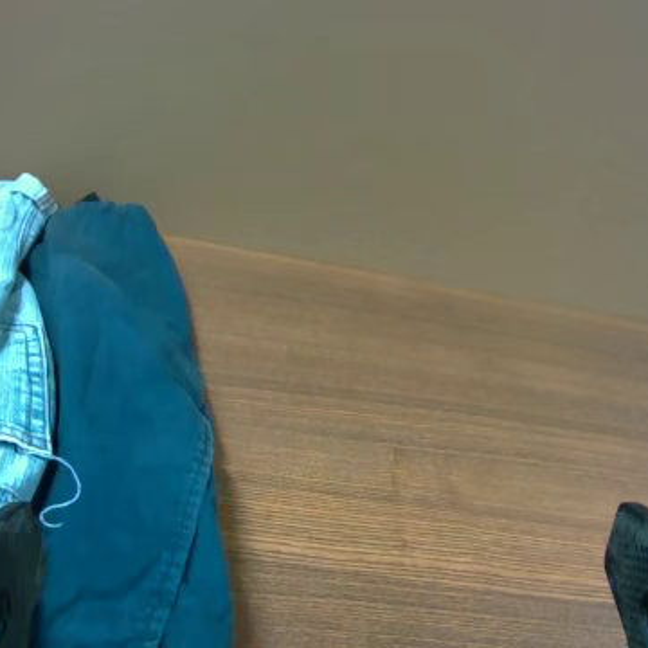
the dark blue garment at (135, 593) horizontal offset from tool tip: left: 7.2 centimetres
the dark blue garment distance along gripper axis: 8.0 centimetres
Image vertical correction to aim the gripper at the dark blue garment: down
